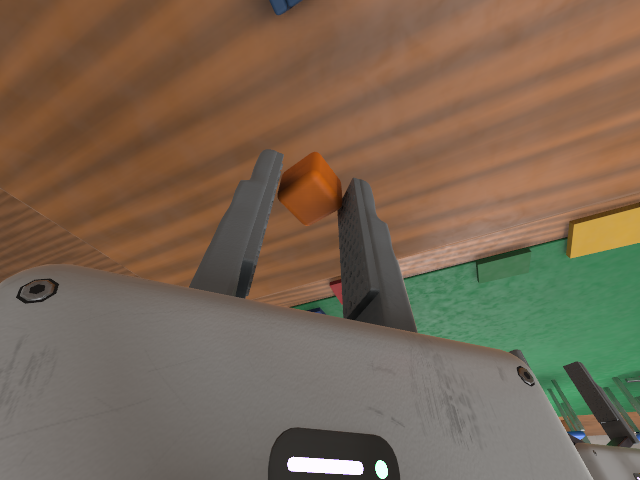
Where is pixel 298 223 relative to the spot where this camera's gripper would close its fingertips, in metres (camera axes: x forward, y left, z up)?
(0.264, 0.031, -0.011)

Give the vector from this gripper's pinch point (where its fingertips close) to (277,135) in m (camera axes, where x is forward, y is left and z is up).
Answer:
(0.166, 0.049, 0.090)

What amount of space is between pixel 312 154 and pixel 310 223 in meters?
0.035

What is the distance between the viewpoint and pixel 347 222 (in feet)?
0.382

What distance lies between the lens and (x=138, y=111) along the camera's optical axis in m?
0.291

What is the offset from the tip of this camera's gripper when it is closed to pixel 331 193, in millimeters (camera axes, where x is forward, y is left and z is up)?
(-20, -9, -16)

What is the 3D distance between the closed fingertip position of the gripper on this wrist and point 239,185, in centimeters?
5.9

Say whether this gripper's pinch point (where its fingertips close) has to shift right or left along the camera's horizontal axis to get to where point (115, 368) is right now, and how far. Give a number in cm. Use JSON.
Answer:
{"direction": "left", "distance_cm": 2.4}

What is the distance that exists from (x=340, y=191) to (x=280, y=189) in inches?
1.22

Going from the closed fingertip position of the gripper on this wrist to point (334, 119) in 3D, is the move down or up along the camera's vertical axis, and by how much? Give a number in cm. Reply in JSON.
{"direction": "up", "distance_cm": 10.3}

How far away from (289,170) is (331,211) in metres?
0.032

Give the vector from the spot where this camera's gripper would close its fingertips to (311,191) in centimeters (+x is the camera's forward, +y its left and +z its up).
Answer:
(-2.2, 0.1, -1.5)

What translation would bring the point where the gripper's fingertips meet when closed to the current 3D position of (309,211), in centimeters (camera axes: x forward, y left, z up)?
(-1.3, 0.2, -2.4)

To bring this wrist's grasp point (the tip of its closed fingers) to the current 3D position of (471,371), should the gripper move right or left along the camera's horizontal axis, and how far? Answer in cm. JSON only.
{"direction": "right", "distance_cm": 3.6}

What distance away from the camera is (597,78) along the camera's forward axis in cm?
26.1

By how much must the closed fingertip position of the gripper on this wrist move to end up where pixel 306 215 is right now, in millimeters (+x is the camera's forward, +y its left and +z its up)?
(-11, 3, -25)

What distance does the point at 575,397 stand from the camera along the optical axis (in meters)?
3.424

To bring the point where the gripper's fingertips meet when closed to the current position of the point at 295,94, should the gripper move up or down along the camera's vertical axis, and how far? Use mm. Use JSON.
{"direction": "up", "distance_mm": 122}

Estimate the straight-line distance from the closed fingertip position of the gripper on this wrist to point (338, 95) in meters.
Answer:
0.183

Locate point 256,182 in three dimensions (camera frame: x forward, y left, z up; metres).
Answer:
(0.095, 0.024, 0.022)
